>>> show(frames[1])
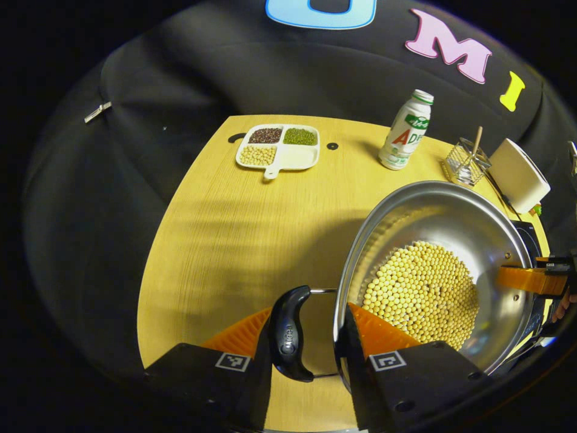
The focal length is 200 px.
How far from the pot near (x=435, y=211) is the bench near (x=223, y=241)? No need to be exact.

~28 cm.

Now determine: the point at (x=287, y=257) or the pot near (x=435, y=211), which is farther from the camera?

The point at (x=287, y=257).

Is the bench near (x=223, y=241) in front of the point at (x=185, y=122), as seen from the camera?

Yes.

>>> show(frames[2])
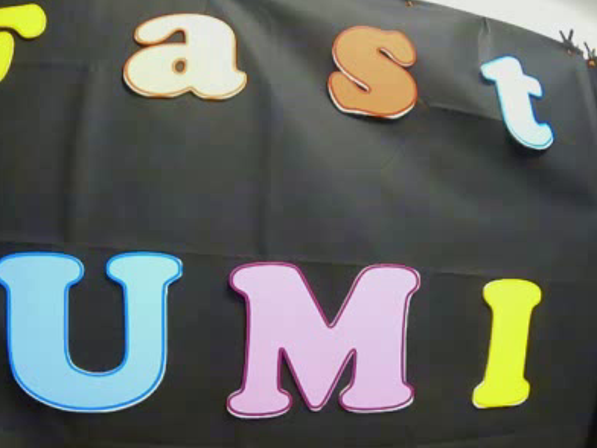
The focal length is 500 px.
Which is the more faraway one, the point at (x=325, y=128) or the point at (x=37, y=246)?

The point at (x=325, y=128).

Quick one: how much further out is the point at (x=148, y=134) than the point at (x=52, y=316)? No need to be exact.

~12 cm.

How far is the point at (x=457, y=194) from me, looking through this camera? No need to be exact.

~97 cm.

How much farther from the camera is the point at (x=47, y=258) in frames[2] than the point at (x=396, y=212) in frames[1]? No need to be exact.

59 cm.

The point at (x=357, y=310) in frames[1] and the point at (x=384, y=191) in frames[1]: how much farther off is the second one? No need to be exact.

~21 cm.

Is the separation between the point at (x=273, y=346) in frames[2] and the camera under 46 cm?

No.

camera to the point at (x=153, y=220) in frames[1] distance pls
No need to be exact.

~55 cm.

